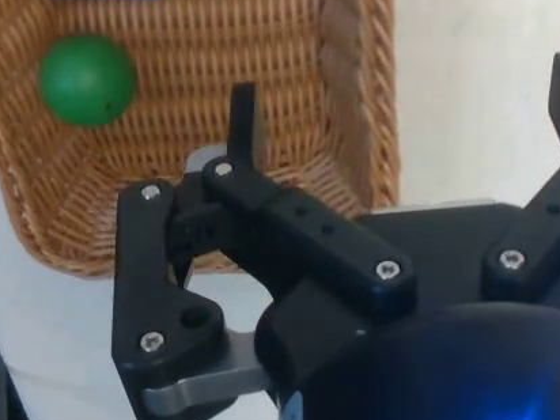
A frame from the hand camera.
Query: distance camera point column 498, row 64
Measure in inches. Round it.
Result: 16 in
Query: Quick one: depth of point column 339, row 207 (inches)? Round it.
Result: 17 in
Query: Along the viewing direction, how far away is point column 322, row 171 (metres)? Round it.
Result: 0.44 m
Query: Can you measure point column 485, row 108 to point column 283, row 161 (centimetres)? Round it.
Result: 11 cm
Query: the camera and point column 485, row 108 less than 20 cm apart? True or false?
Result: false
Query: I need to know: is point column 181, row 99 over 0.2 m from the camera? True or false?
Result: true
